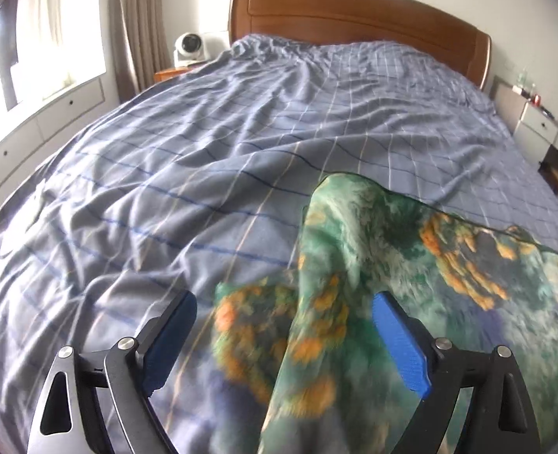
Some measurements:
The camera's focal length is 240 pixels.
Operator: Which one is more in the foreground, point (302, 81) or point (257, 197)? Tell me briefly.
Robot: From the camera's viewpoint, the closer of point (302, 81) and point (257, 197) is point (257, 197).
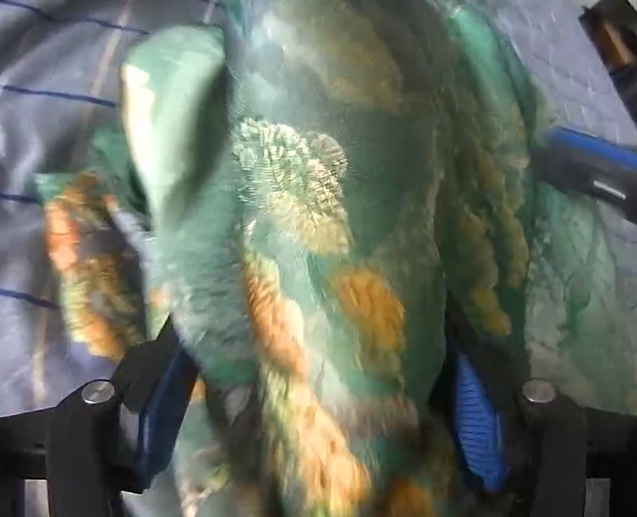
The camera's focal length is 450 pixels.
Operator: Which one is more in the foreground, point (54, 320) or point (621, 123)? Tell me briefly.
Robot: From the camera's viewpoint, the closer of point (54, 320) and point (621, 123) is point (54, 320).
